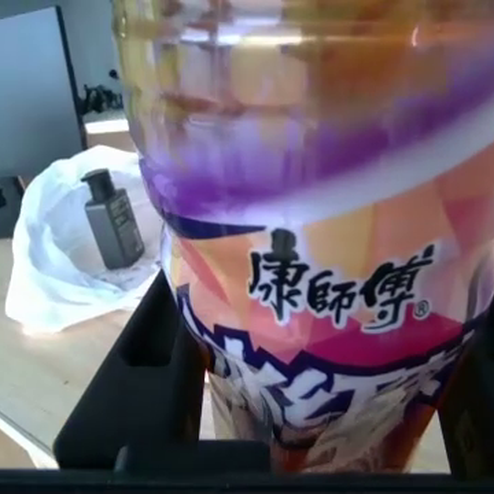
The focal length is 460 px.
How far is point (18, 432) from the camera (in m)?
0.373
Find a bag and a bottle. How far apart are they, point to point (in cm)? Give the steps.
Bag: at (66, 290), depth ≈ 55.5 cm
Bottle: at (109, 207), depth ≈ 60.8 cm
Gap across the image ≈ 11.0 cm
Depth gap = 60.8 − 55.5 = 5.3 cm
Total distance = √(gap across the image² + depth gap²) = √(11.0² + 5.3²) = 12.2 cm
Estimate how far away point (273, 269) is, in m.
0.066
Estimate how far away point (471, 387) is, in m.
0.083
